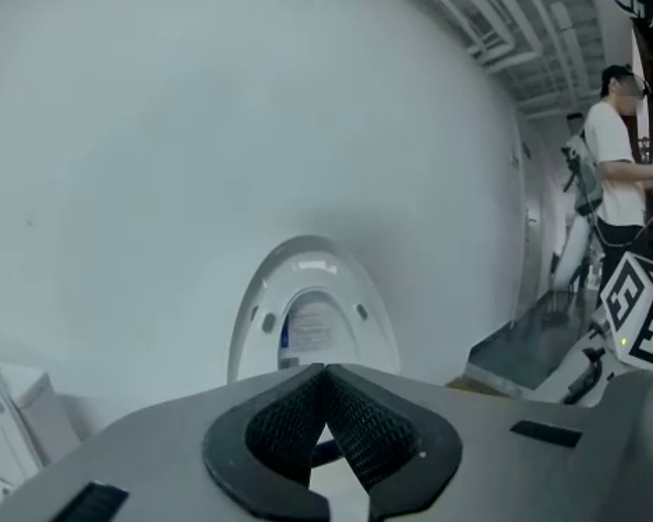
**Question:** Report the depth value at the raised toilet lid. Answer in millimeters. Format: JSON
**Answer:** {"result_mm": 498}

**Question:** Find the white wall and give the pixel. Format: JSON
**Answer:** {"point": [190, 141]}

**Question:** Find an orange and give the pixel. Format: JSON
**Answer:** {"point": null}

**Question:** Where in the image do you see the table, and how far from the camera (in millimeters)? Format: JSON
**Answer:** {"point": null, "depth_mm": null}

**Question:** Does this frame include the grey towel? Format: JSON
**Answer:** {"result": false}

